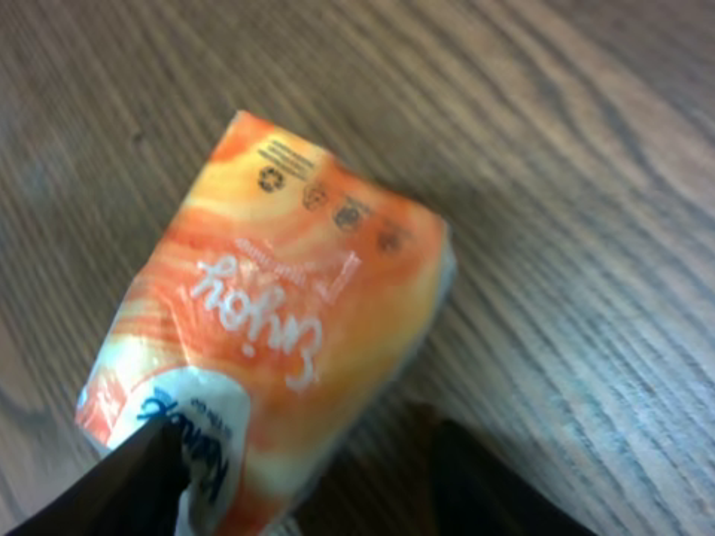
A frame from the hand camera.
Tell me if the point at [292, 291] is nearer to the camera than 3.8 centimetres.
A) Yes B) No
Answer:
B
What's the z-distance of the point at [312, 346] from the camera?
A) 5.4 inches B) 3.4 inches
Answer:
B
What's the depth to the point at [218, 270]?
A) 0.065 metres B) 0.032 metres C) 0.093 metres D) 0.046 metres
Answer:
C
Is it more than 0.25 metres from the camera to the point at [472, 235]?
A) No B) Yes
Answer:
A
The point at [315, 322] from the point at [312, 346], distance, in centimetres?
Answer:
0.4 centimetres.
